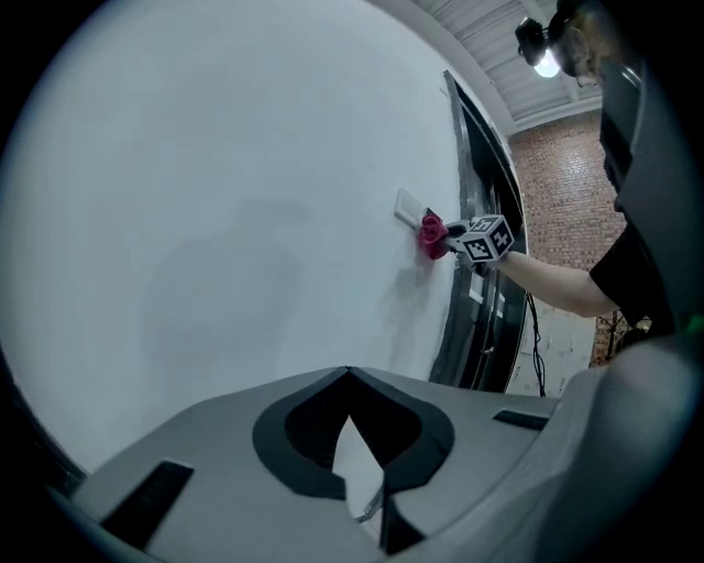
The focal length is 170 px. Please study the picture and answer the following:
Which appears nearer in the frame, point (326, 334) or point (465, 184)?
point (326, 334)

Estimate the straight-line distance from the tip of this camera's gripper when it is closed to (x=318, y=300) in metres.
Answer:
0.184

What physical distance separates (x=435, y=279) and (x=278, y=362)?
0.428 m

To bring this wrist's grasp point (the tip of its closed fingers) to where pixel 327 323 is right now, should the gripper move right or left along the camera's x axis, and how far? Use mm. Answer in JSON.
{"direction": "left", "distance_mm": 49}

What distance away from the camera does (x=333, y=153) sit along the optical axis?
292mm

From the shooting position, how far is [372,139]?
339 mm

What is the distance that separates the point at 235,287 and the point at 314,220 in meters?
0.167

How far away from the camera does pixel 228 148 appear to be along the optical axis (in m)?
0.198

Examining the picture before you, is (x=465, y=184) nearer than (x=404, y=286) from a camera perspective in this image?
No

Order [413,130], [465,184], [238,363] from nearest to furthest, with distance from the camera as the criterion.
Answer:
[238,363] < [413,130] < [465,184]

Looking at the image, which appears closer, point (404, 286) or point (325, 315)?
point (325, 315)

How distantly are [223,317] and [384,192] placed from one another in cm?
39.7

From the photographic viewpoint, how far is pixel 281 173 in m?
0.246

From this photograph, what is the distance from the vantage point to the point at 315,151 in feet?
0.897

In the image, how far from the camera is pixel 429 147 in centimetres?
45.4

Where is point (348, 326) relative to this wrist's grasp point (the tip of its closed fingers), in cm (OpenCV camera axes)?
(-1.1, 3.8, 20.0)

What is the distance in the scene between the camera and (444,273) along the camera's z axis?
46.3 centimetres

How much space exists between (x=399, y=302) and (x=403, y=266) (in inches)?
3.37

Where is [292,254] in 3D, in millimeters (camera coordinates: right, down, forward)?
(-94, -39, 260)

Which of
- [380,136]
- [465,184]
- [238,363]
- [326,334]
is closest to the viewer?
[238,363]

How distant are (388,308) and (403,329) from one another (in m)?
0.073

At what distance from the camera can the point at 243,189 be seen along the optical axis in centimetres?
21.9

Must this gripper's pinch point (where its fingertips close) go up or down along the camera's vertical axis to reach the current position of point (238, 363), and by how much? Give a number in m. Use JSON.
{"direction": "down", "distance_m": 0.080}

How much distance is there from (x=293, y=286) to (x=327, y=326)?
93 mm

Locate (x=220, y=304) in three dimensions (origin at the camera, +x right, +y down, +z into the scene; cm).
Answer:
(-18.9, 3.8, 20.7)

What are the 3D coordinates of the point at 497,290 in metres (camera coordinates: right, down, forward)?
(1.137, 0.097, 1.033)

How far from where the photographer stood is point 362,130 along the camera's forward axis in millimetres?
324
